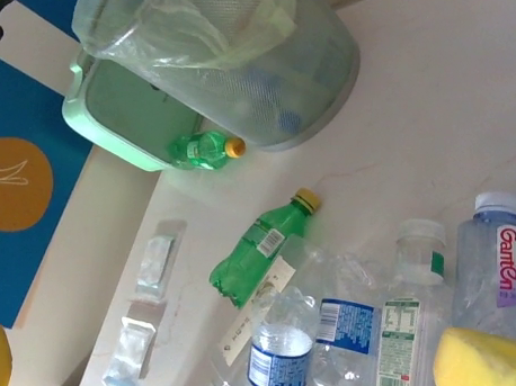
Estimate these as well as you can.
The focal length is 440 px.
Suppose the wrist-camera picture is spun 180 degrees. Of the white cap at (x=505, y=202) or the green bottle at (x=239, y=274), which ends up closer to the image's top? the green bottle
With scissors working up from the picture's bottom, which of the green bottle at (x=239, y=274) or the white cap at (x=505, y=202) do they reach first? the green bottle
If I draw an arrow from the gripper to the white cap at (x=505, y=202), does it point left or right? right
